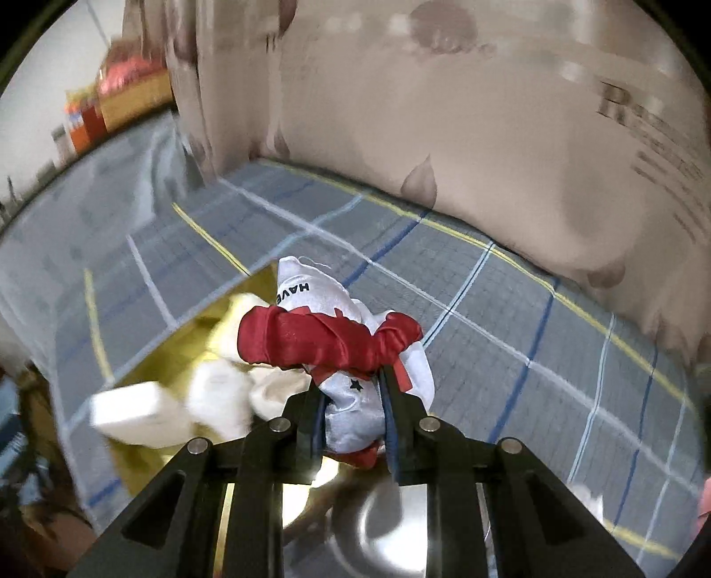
distance camera to the spot at (308, 110): 34.4 centimeters
the spot at (372, 495) range from camera: 13.4 centimeters
the spot at (517, 220) camera depth: 27.9 centimeters
dist the spot at (211, 115) to the spot at (421, 434): 63.6 centimeters
the spot at (417, 138) range from camera: 29.0 centimeters
